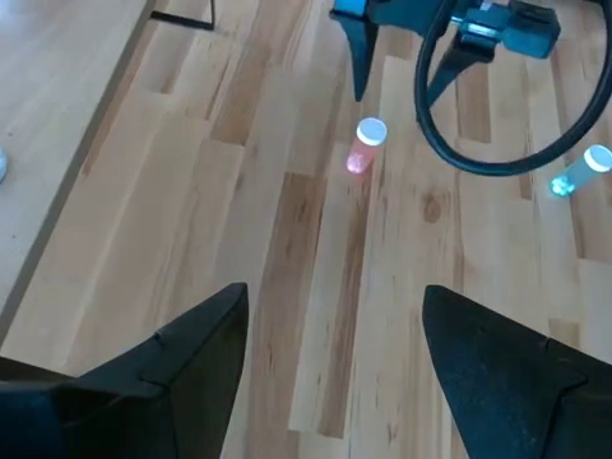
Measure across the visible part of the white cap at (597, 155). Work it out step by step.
True size ≈ 2.9 cm
Endpoints: (589, 147), (610, 169)
Apparent size = √((610 - 589)² + (169 - 147)²) = 30 px
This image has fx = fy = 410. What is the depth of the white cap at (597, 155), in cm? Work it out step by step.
Depth = focal length × true size / apparent size = 410 × 2.9 / 30 = 39.6 cm
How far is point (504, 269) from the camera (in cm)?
41.0
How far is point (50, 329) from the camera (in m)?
0.330
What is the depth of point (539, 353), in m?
0.069
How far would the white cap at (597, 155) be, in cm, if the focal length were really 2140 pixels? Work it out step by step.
Depth = focal length × true size / apparent size = 2140 × 2.9 / 30 = 206.9 cm
